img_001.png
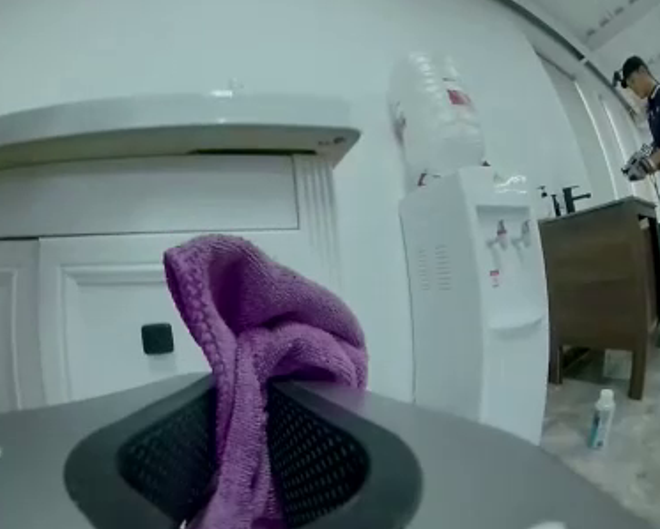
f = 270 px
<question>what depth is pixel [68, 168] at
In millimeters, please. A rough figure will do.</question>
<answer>199 mm</answer>
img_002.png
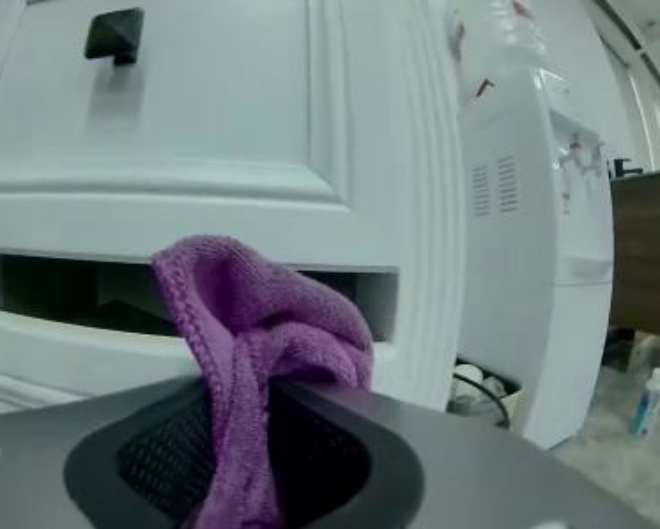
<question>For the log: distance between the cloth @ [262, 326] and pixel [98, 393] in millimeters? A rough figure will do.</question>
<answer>90 mm</answer>
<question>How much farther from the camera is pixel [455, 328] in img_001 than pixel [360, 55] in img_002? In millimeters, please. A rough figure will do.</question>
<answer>589 mm</answer>
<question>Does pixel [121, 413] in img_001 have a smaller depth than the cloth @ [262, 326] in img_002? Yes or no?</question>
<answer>yes</answer>
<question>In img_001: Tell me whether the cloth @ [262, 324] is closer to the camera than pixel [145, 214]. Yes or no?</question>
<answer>yes</answer>
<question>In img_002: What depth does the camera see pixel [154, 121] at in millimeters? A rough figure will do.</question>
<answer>97 mm</answer>
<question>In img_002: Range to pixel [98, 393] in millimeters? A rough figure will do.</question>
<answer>90 mm</answer>
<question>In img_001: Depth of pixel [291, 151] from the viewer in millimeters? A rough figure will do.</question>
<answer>293 mm</answer>
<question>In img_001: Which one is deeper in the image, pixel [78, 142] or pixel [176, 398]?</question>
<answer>pixel [78, 142]</answer>
